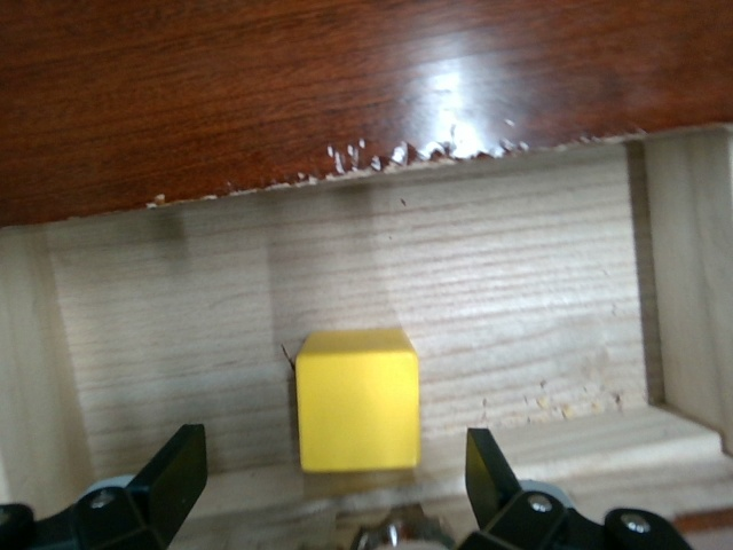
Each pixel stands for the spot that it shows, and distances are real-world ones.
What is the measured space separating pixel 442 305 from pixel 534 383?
6.3 centimetres

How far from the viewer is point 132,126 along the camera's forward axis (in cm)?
13.2

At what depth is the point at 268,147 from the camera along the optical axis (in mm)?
133

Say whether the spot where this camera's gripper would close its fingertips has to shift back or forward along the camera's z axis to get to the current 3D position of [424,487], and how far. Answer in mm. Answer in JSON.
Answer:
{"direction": "forward", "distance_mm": 33}

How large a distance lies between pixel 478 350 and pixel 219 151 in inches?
6.15

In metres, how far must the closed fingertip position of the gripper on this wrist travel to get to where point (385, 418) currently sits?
0.022

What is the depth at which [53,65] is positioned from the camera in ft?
0.430

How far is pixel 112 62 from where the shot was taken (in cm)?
13.2

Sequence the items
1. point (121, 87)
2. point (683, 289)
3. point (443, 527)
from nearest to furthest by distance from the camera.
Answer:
point (121, 87), point (443, 527), point (683, 289)

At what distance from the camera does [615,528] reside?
0.310 feet

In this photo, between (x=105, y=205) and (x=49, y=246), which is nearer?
(x=105, y=205)

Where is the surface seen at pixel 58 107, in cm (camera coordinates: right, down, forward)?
(-9.3, -5.1, 13.1)

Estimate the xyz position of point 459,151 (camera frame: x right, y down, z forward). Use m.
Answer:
(0.028, -0.038, 0.135)

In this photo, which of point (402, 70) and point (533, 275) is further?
point (533, 275)

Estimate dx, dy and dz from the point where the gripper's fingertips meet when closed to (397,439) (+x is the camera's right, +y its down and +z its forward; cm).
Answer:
(2.2, 0.5, 1.3)

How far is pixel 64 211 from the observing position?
0.431 feet

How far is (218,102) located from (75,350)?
16.0 centimetres

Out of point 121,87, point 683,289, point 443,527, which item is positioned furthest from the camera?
point 683,289

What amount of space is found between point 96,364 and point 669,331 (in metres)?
0.288

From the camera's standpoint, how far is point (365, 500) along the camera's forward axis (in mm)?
196

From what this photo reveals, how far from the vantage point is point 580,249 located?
22.3cm

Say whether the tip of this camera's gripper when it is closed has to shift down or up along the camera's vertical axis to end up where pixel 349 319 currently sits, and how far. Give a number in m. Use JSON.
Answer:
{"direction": "up", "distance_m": 0.039}

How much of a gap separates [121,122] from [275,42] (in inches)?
2.04

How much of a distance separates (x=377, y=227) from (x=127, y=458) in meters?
0.173

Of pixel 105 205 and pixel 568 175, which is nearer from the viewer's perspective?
pixel 105 205

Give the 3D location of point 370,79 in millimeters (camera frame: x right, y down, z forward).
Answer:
(0, -60, 134)

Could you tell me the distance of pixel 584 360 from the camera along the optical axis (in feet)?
0.749
